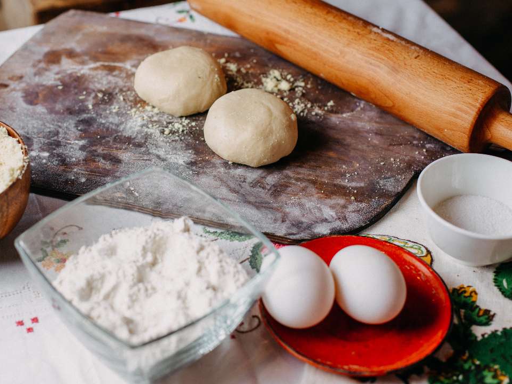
Edge to edge, the red ceramic plate spans 0.11 meters.
In this image, the depth of the red ceramic plate is roughly 0.50 meters.
